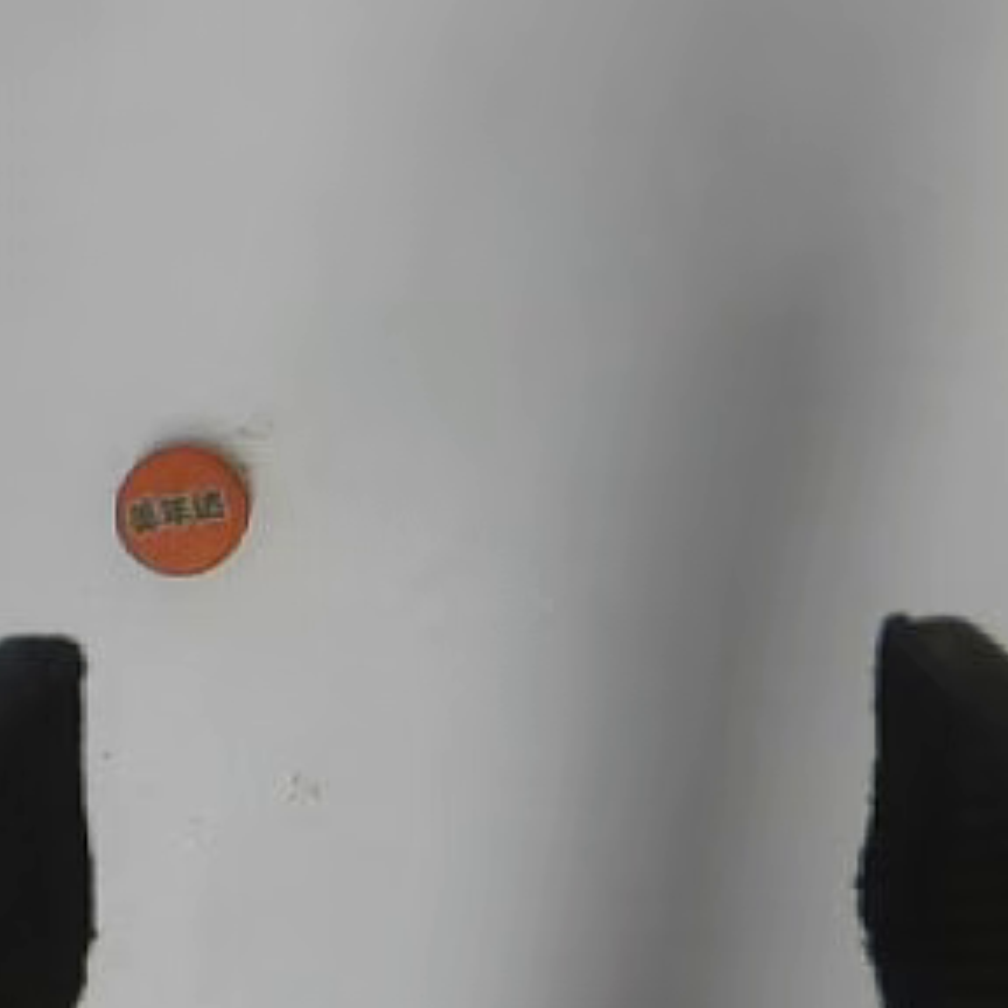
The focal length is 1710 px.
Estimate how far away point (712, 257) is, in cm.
39.1
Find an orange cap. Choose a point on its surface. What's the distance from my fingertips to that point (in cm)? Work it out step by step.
Where the fingertips would meet: at (489, 765), depth ~ 12.1 cm
Orange cap: at (183, 505), depth ~ 38.5 cm
Forward = object depth - fingertip depth = 38.5 - 12.1 = 26.4 cm
Right of the fingertips ~ -7.1 cm
Down from the fingertips ~ -0.3 cm
Distance = sqrt(forward**2 + right**2 + down**2) = sqrt(26.4**2 + (-7.1)**2 + (-0.3)**2) = 27.3 cm
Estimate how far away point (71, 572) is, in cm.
38.7
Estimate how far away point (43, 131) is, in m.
0.385
